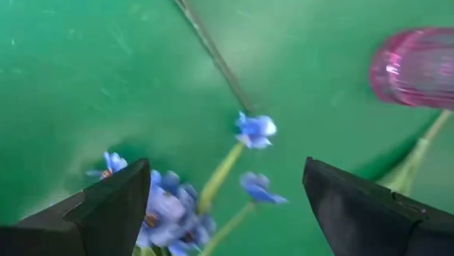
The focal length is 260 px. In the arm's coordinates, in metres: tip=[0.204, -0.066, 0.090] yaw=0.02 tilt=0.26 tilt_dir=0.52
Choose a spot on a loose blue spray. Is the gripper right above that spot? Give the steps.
Loose blue spray: pixel (175, 213)
Spot straight below the gripper: (191, 122)
Gap right in the image ≈ -0.021 m
Gap up in the image ≈ -0.040 m
Image right, in the arm's axes = (cos(yaw), sin(yaw)) = (cos(0.02), sin(0.02)) = (1.000, 0.020)
Image up, in the arm's axes = (-sin(yaw), cos(yaw)) = (-0.020, 1.000)
Move = gap right × image right + gap up × image up = -0.021 × (1.000, 0.020) + (-0.040) × (-0.020, 1.000) = (-0.020, -0.040) m
New position = tip + move = (0.204, -0.066) + (-0.020, -0.040) = (0.184, -0.106) m
Length of the move = √((-0.020)² + (-0.040)²) = 0.045 m
Lined up (within 0.02 m)? 0.045 ≥ 0.02, so no
